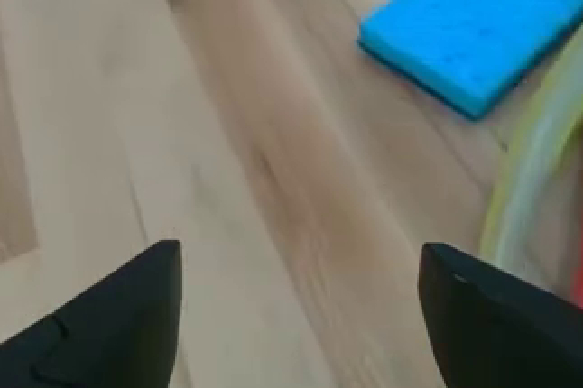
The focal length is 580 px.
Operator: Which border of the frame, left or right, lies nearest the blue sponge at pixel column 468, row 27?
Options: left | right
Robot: right
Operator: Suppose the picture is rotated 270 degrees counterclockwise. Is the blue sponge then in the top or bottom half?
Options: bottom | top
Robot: bottom
